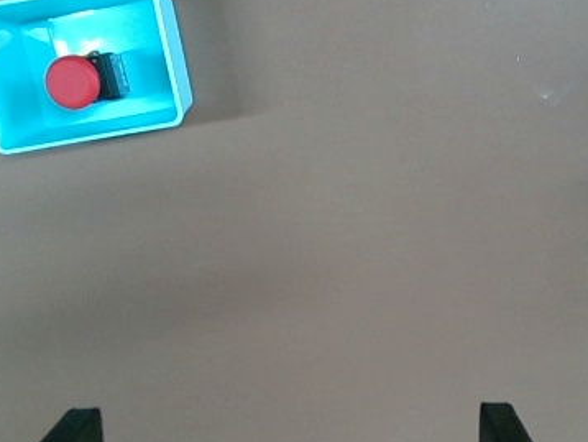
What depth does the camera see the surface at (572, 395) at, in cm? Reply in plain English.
The surface at (572, 395) appears at a camera distance of 58.3 centimeters.
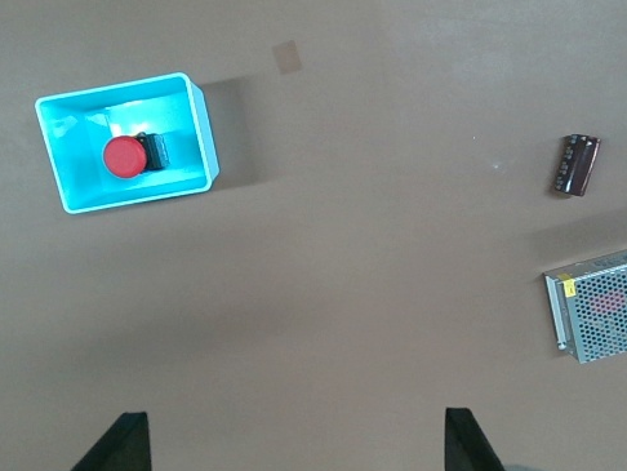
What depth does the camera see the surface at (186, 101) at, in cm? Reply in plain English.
The surface at (186, 101) appears at a camera distance of 52.1 centimeters.
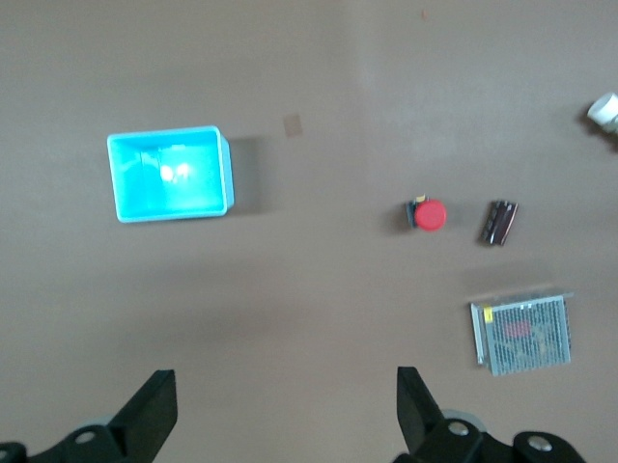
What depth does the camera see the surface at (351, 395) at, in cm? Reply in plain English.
The surface at (351, 395) appears at a camera distance of 57.0 centimeters.
